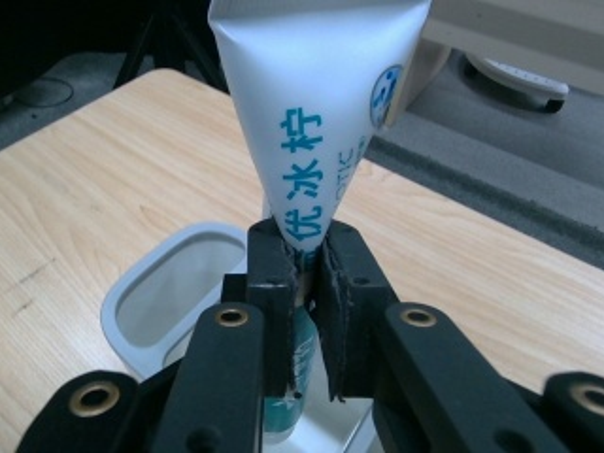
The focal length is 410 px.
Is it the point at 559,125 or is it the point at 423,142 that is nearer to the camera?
the point at 423,142

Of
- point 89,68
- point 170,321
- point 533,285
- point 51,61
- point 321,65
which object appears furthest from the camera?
point 89,68

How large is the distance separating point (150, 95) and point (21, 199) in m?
0.185

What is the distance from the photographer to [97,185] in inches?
13.90

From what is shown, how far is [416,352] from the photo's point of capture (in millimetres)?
63

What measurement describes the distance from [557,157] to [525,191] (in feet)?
0.813

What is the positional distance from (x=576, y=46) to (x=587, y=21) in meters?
0.057

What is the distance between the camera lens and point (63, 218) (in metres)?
0.325

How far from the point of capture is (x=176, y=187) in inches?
14.24

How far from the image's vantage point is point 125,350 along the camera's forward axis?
15.0cm

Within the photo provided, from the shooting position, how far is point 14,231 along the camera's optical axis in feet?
1.019

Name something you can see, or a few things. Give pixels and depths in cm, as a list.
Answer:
- container [146,312]: 18.8 cm
- tube [316,104]: 6.6 cm

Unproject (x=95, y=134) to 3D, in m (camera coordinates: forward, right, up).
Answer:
(0.396, -0.209, 0.093)

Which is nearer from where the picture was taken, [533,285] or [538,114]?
[533,285]

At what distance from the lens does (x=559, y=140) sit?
5.019 feet

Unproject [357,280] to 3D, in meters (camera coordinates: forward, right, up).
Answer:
(0.080, 0.011, -0.010)

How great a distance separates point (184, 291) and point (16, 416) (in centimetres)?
13.6

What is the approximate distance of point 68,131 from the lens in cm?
39.7
